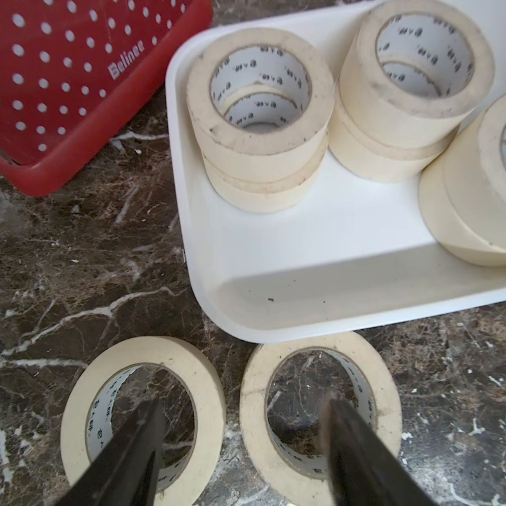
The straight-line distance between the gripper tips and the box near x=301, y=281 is 7 in.
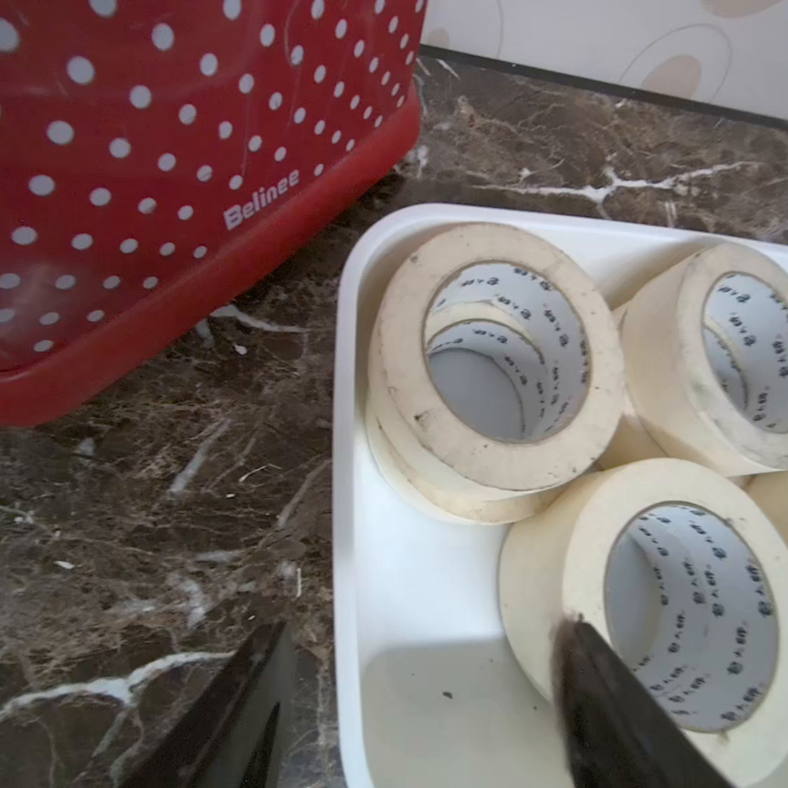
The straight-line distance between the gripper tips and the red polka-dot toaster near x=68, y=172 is 6 in.
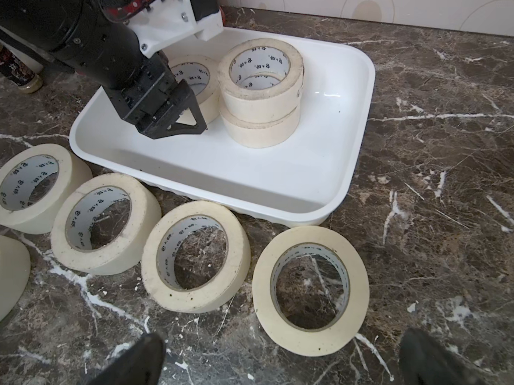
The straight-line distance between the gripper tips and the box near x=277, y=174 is 10 in.
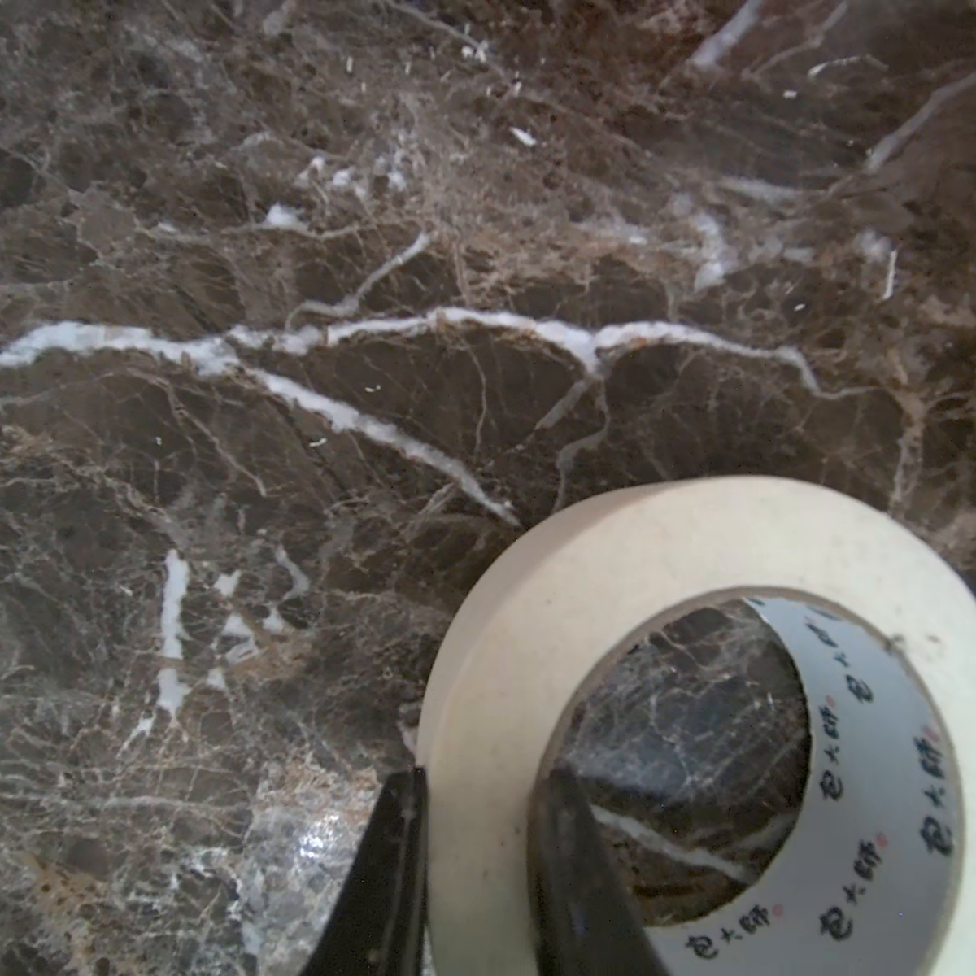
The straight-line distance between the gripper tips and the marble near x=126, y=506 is 5 in.
